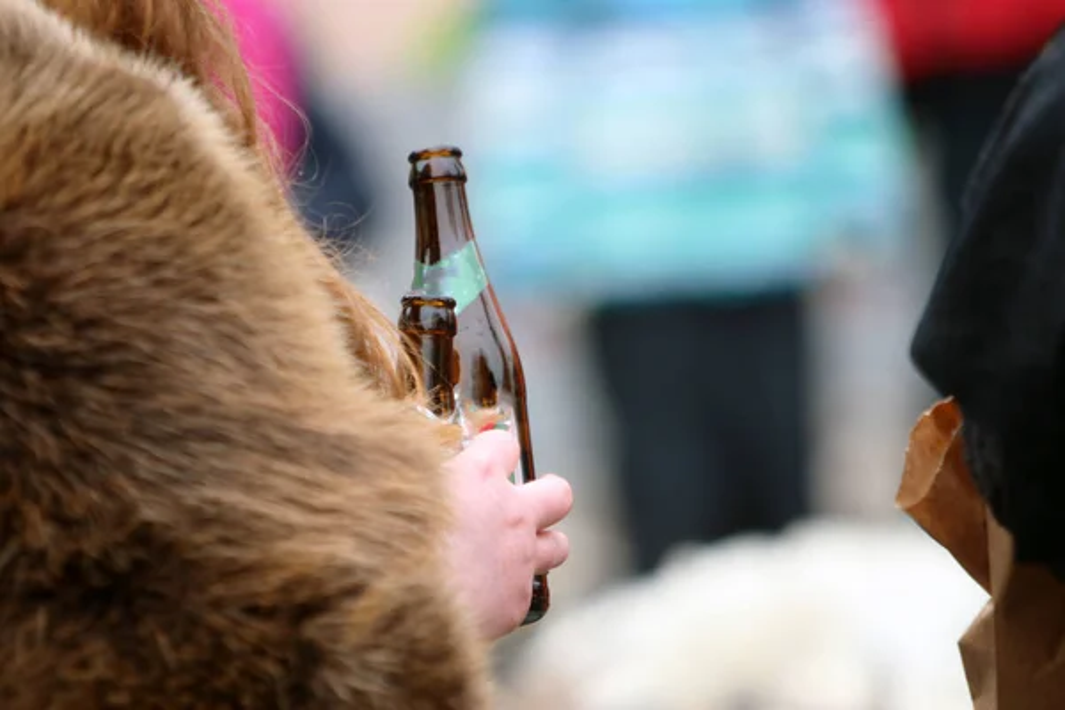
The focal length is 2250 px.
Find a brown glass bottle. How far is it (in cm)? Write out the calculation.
Position in the image: (471, 311)
Opposite edges: (425, 151), (545, 613)
Size in pixels = √((545 - 425)² + (613 - 151)²) = 477 px
Physical size ≈ 23.2 cm
Distance = focal length × physical size / size in pixels = 2250 × 23.2 / 477 = 109.4 cm
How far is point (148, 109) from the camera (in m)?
0.85
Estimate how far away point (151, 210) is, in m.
0.84
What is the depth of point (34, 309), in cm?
82.2
